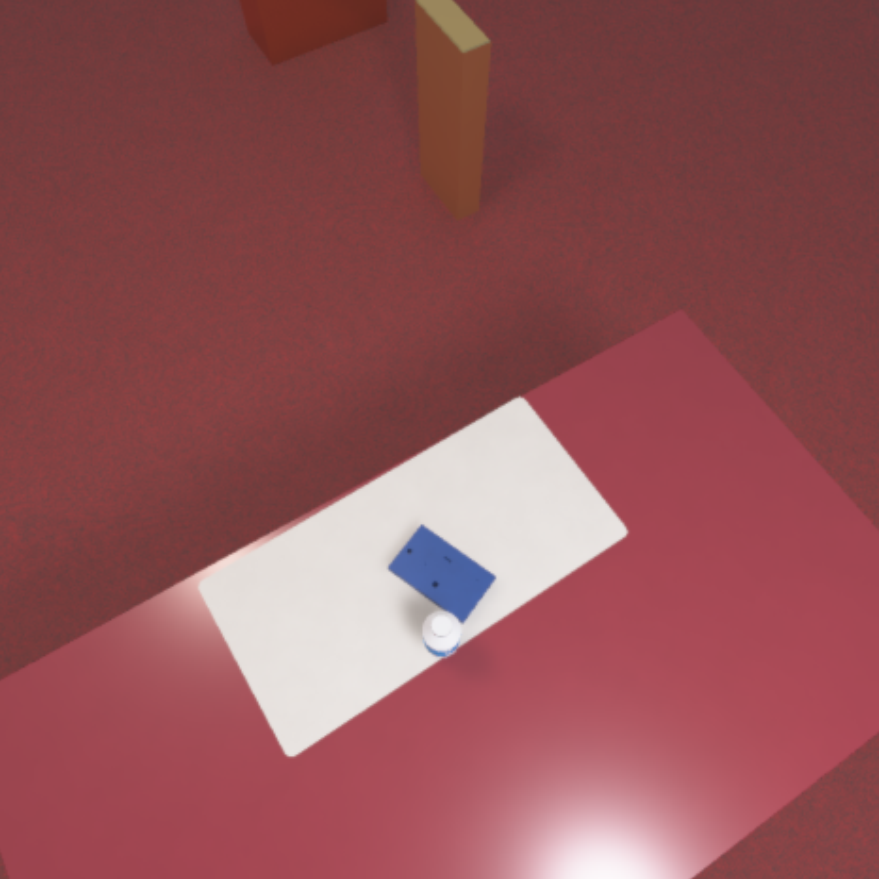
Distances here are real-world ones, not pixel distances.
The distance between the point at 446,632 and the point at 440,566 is 6.6 inches.
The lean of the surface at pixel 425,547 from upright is 90°.
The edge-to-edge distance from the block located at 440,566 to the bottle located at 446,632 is 0.4 inches.
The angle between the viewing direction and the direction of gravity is 27°.
